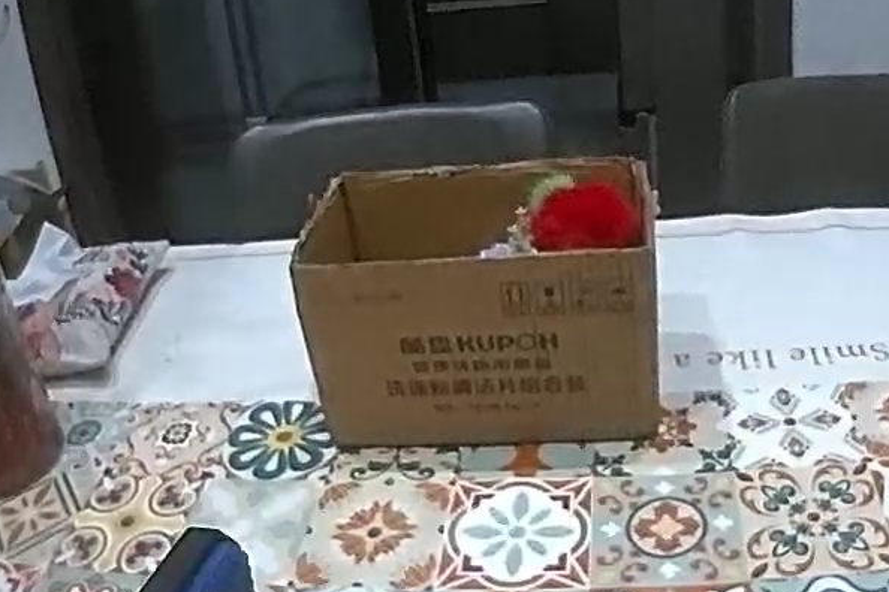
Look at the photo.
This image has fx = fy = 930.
[request] For this image, determine the depth of the red pompom @ <570, 217>. Measure in centimetres. A rough figure will do.
[reply] That's 65cm.
[request] Please work out how wide the cardboard box @ <430, 338> is. Measure in centimetres. A rough figure will do.
[reply] Around 23cm, I'd say.
[request] How much distance separates the camera from the cardboard box @ <430, 338>? Measure in centimetres. A rough figure will do.
[reply] The cardboard box @ <430, 338> sits about 59cm away.
